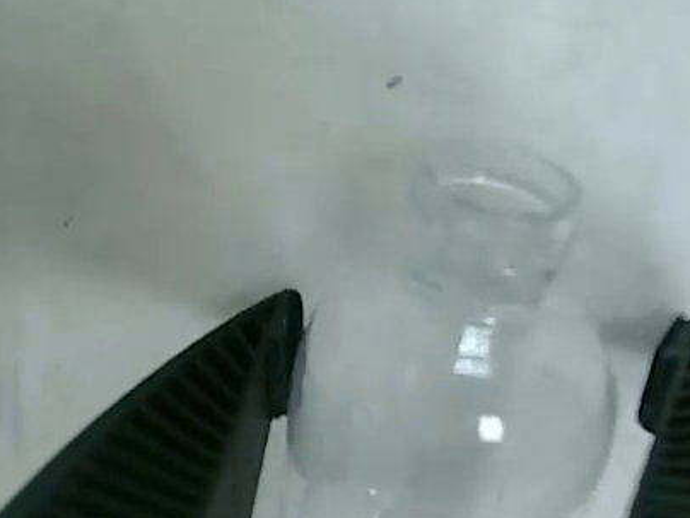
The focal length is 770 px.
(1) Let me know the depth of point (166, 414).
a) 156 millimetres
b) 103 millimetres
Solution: b
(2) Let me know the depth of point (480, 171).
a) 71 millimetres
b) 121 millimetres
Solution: b
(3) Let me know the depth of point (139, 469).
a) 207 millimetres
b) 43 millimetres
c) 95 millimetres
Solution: c
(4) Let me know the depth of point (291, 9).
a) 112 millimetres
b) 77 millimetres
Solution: a
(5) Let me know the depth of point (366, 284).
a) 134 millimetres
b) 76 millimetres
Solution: a
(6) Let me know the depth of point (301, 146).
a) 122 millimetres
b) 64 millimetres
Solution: a
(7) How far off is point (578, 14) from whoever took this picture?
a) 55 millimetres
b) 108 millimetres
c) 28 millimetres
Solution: b
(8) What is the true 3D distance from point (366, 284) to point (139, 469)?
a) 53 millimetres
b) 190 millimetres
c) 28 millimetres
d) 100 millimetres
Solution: a
